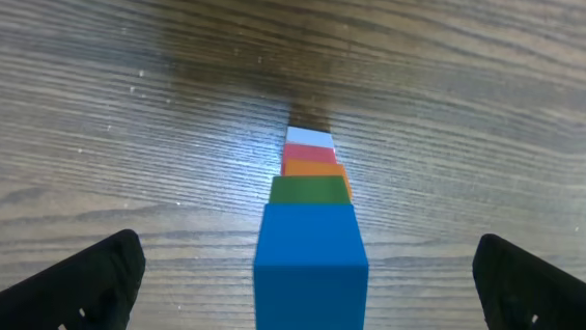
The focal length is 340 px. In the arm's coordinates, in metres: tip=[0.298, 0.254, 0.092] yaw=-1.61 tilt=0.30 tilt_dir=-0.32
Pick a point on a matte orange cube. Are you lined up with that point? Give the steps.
Matte orange cube: pixel (298, 167)
Going straight down, the gripper lands at: (309, 247)
Gap right in the picture ~ -0.004 m
Gap up in the picture ~ 0.007 m
Picture right, in the arm's axes = (cos(yaw), sin(yaw)) = (cos(-1.61), sin(-1.61)) = (-0.039, -0.999)
Picture up, in the arm's axes = (-sin(yaw), cos(yaw)) = (0.999, -0.039)
Move = gap right * picture right + gap up * picture up = -0.004 * (-0.039, -0.999) + 0.007 * (0.999, -0.039) = (0.007, 0.004) m
Goal = tip + move = (0.298, 0.254) + (0.007, 0.004) = (0.305, 0.258) m
Length of the move = sqrt(0.007**2 + 0.004**2) = 0.008 m
Lined up (within 0.02 m)? 0.008 < 0.02, so yes
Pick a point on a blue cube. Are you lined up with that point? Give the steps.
Blue cube: pixel (311, 262)
Going straight down, the gripper lands at: (309, 247)
Gap right in the picture ~ 0.000 m
Gap up in the picture ~ 0.005 m (measured in the arm's xy plane; from this camera angle, the point appears below the landing spot)
Picture right, in the arm's axes = (cos(yaw), sin(yaw)) = (cos(-1.61), sin(-1.61)) = (-0.039, -0.999)
Picture up, in the arm's axes = (-sin(yaw), cos(yaw)) = (0.999, -0.039)
Move = gap right * picture right + gap up * picture up = 0.000 * (-0.039, -0.999) + 0.005 * (0.999, -0.039) = (0.005, 0.000) m
Goal = tip + move = (0.298, 0.254) + (0.005, 0.000) = (0.303, 0.254) m
Length of the move = sqrt(0.005**2 + 0.000**2) = 0.005 m
Lined up (within 0.02 m)? 0.005 < 0.02, so yes
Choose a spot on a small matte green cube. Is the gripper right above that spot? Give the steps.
Small matte green cube: pixel (295, 190)
Going straight down, the gripper lands at: (309, 247)
Gap right in the picture ~ -0.004 m
Gap up in the picture ~ 0.007 m
Picture right, in the arm's axes = (cos(yaw), sin(yaw)) = (cos(-1.61), sin(-1.61)) = (-0.039, -0.999)
Picture up, in the arm's axes = (-sin(yaw), cos(yaw)) = (0.999, -0.039)
Move = gap right * picture right + gap up * picture up = -0.004 * (-0.039, -0.999) + 0.007 * (0.999, -0.039) = (0.007, 0.004) m
Goal = tip + move = (0.298, 0.254) + (0.007, 0.004) = (0.305, 0.258) m
Length of the move = sqrt(0.007**2 + 0.004**2) = 0.008 m
Lined up (within 0.02 m)? 0.008 < 0.02, so yes
